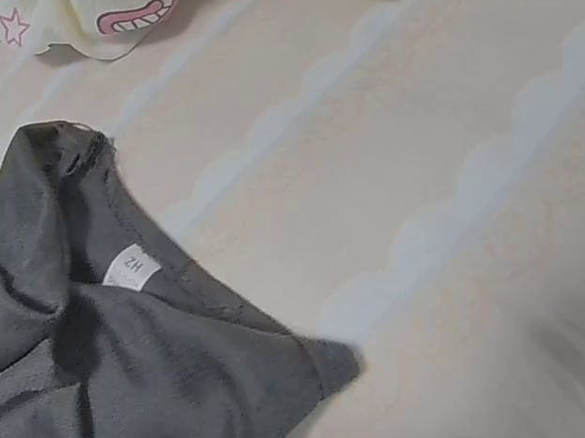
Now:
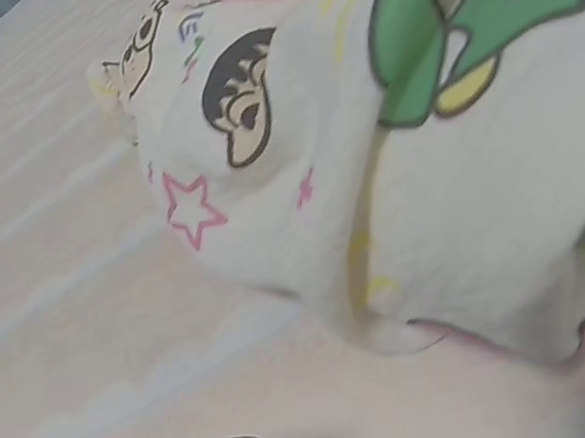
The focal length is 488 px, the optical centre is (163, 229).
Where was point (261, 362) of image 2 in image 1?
[62, 91]
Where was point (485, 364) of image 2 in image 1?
[148, 47]
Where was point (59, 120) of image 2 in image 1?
out of view
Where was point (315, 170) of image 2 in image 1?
out of view
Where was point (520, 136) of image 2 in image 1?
out of view
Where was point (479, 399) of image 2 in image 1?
[145, 59]
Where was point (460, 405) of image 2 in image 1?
[138, 64]
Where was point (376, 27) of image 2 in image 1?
out of view
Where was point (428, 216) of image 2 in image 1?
out of view
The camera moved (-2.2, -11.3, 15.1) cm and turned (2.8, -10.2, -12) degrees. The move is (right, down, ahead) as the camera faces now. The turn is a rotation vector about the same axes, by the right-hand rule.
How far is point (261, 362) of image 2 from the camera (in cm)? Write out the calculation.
Same point in image 1: (62, 91)
Lens distortion: small
Without the rotation = (62, 91) rotated by (-2.8, 10.2, 12) degrees = (178, 110)
Shift in y = 110 - 362 = -252 px
Pixels from centre = 110 - 229 = -119 px
Depth = (focal length * move down - pixels from centre * move ahead) / shift = (488 * (-11.3) - (-119) * 15.1) / (-252) = (-5514.4 - (-1796.9)) / (-252) = -3717.5 / (-252) = 14.8 cm
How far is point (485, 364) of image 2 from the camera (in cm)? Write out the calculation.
Same point in image 1: (148, 47)
Lens distortion: too large to triangulate
Estimated depth ~ 10.4 cm
